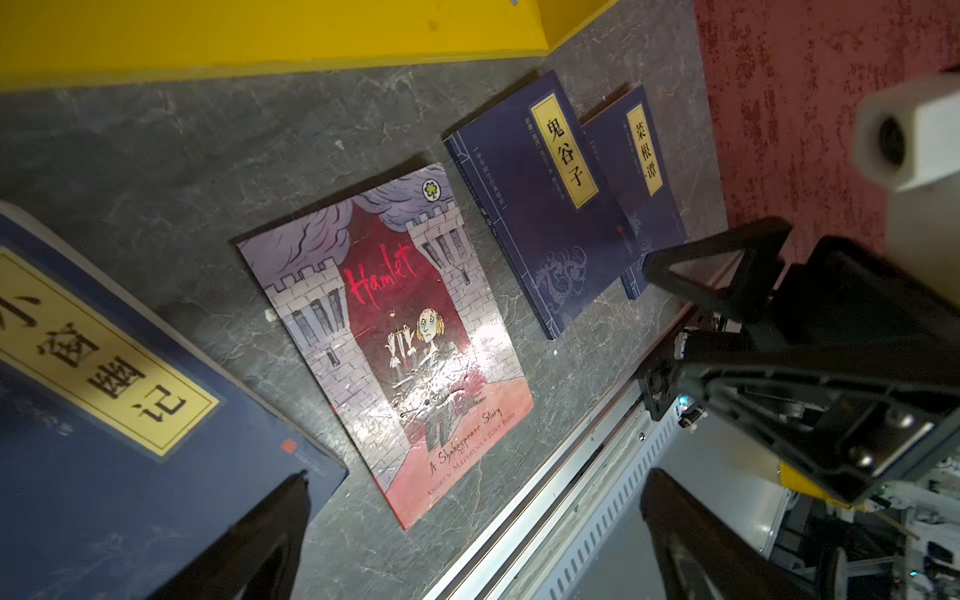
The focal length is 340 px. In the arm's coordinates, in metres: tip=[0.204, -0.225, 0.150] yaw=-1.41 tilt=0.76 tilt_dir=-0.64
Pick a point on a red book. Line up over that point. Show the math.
Red book: at (384, 333)
Going straight down, the gripper lands at: (345, 393)
Error right in the image ≈ 0.024 m
Error up in the image ≈ 0.034 m
Image right, in the arm's axes = (cos(yaw), sin(yaw)) = (cos(-1.41), sin(-1.41)) = (0.160, -0.987)
Image up, in the arm's axes = (-sin(yaw), cos(yaw)) = (0.987, 0.160)
Move = error right × image right + error up × image up = 0.024 × (0.160, -0.987) + 0.034 × (0.987, 0.160) = (0.037, -0.018) m
Target = tip + move = (0.204, -0.225) + (0.037, -0.018) = (0.241, -0.243) m
Length of the move = √(0.037² + (-0.018)²) = 0.041 m
Already lined up (within 0.02 m)? 0.041 ≥ 0.02, so no
